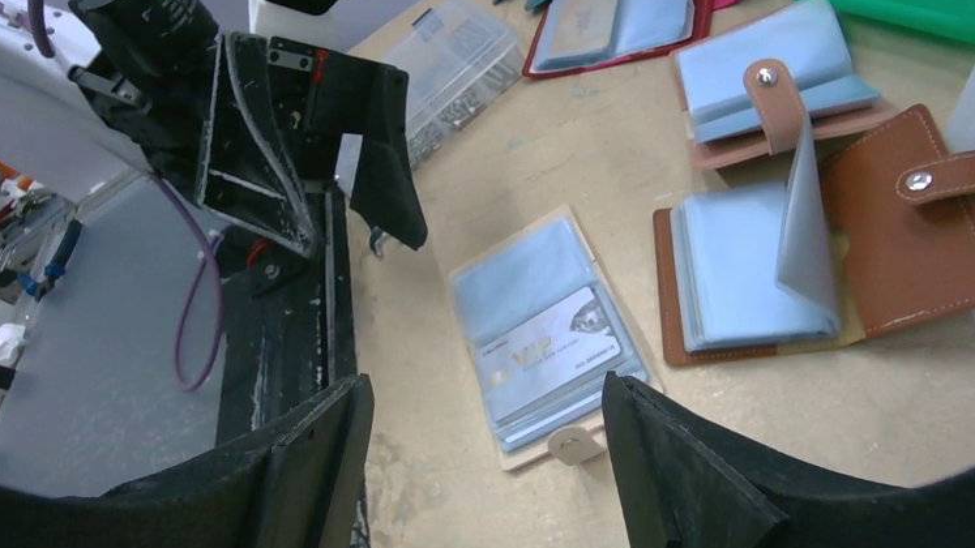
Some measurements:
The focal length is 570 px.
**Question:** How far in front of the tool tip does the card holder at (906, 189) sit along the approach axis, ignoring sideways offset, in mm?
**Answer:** 122

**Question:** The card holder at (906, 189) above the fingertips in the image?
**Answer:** yes

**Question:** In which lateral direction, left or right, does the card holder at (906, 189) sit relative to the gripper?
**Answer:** right

